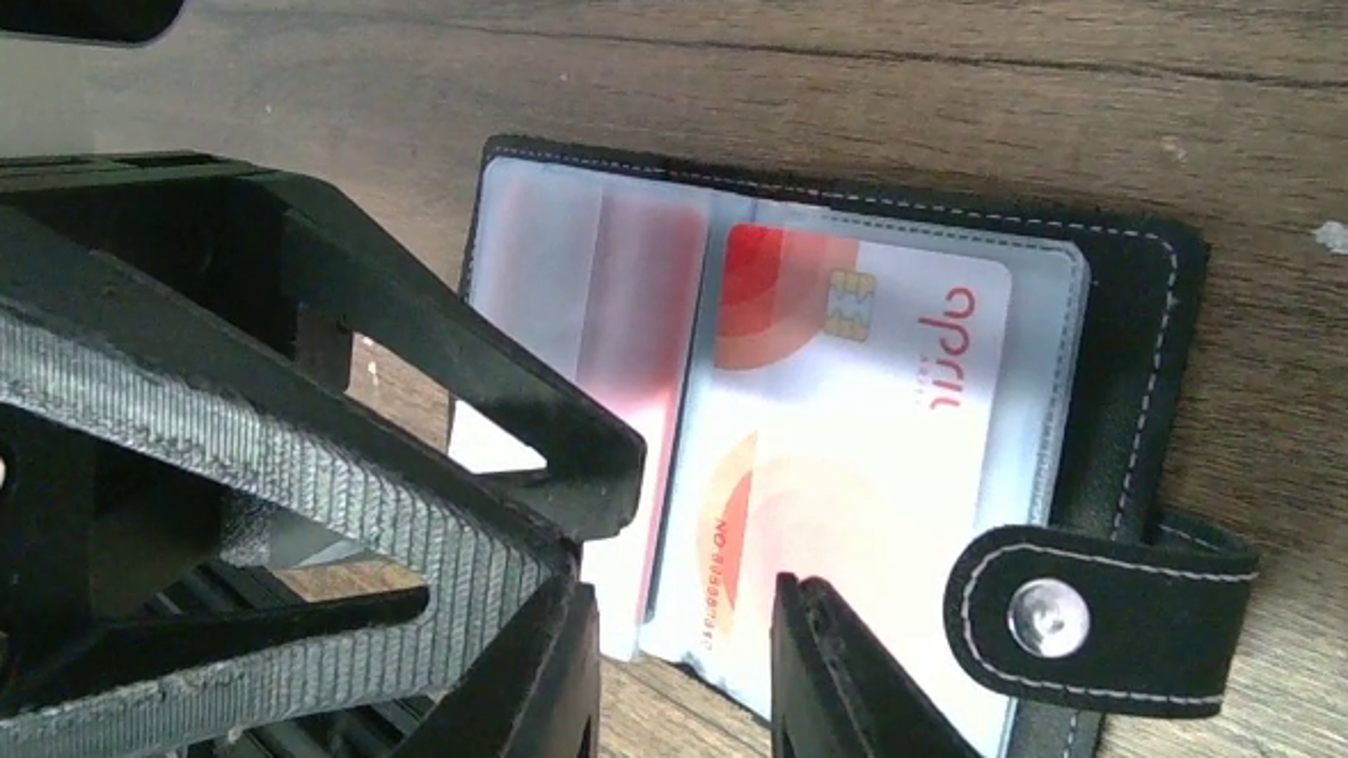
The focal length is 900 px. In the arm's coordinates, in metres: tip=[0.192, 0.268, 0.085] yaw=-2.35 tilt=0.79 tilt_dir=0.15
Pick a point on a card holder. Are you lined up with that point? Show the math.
Card holder: pixel (1090, 608)
Spot straight below the gripper: (926, 526)
Offset right in the image ≈ 0.029 m
Offset up in the image ≈ -0.002 m
Image right, in the arm's axes = (cos(yaw), sin(yaw)) = (cos(-2.35), sin(-2.35)) = (-0.703, -0.711)
Image up, in the arm's axes = (-sin(yaw), cos(yaw)) = (0.711, -0.703)
Move = offset right × image right + offset up × image up = 0.029 × (-0.703, -0.711) + (-0.002) × (0.711, -0.703) = (-0.022, -0.019) m
Goal = tip + move = (0.192, 0.268) + (-0.022, -0.019) = (0.170, 0.249) m
Length of the move = √((-0.022)² + (-0.019)²) = 0.029 m
Lined up (within 0.02 m)? 0.029 ≥ 0.02, so no
